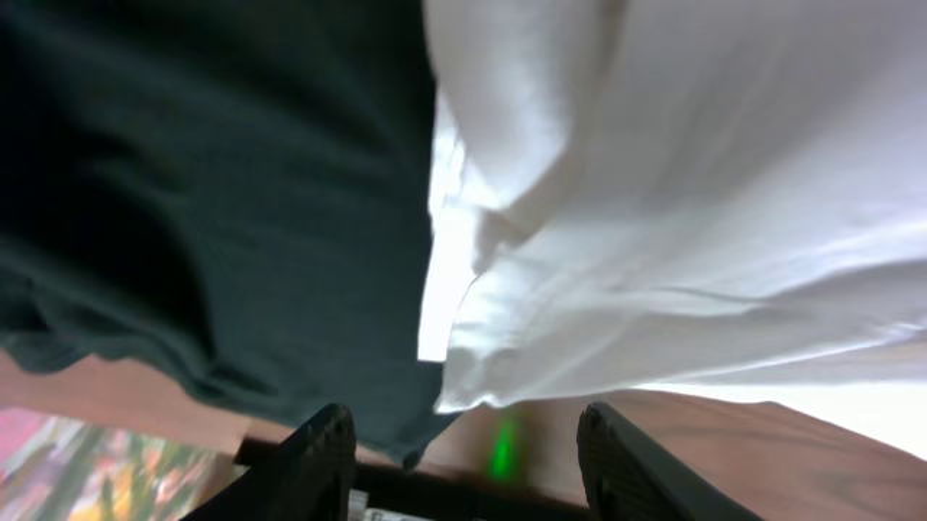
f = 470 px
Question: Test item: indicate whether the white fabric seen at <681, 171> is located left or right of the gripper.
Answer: Right

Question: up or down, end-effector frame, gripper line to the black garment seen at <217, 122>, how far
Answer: Up 5 centimetres

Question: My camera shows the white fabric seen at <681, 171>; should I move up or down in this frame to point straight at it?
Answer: Up

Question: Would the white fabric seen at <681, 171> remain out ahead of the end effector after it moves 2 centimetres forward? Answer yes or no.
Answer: Yes

